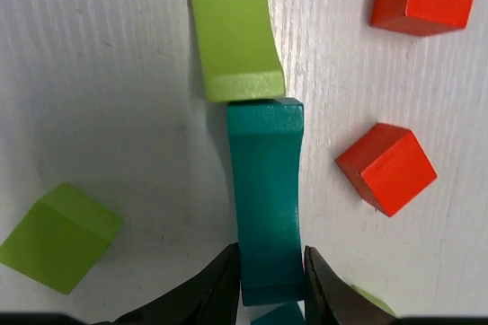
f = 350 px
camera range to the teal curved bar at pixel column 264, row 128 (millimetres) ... 111
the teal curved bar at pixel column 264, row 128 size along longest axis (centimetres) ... 7.3
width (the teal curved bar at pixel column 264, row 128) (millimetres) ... 22
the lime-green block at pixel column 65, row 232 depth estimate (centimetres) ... 11.1
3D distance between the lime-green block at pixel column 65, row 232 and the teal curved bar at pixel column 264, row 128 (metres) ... 0.072
